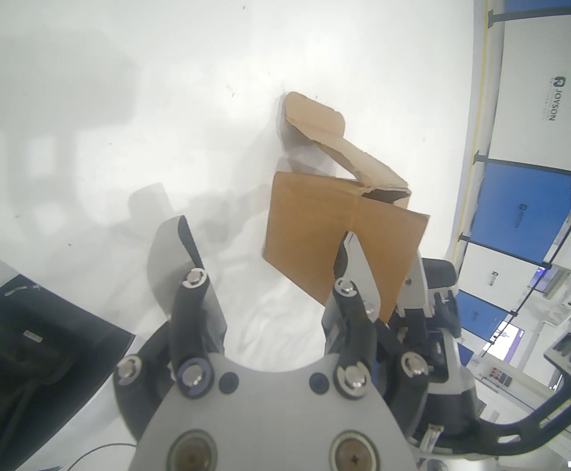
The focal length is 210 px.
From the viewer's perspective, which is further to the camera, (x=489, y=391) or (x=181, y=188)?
(x=489, y=391)

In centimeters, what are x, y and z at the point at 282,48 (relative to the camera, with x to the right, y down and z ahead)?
(0.3, -13.3, 14.6)

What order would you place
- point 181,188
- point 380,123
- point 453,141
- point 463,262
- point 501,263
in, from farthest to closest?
point 463,262
point 501,263
point 453,141
point 380,123
point 181,188

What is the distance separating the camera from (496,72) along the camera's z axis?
6.127 feet

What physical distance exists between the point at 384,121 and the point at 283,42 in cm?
15.4

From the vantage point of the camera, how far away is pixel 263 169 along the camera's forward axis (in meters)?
0.173

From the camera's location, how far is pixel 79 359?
50.5 centimetres

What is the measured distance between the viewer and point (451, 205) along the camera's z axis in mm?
506

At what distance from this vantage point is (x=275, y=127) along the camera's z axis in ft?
0.542

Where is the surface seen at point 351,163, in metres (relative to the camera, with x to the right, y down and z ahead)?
(0.044, -0.043, 0.126)

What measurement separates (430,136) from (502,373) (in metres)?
6.688

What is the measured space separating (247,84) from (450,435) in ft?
0.936

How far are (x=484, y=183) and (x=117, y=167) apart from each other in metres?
3.867

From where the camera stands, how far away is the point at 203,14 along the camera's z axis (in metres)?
0.113

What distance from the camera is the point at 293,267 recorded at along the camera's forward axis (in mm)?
172

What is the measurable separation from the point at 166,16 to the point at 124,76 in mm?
40

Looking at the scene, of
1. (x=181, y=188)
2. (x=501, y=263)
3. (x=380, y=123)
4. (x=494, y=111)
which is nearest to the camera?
(x=181, y=188)

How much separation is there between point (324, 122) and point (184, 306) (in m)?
0.182

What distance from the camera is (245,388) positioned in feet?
0.188

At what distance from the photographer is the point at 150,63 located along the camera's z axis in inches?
4.27

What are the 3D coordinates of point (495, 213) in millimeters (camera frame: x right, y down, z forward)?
(3017, -303, 2766)

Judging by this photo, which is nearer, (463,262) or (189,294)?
(189,294)

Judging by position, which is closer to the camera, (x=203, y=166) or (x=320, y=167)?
(x=203, y=166)
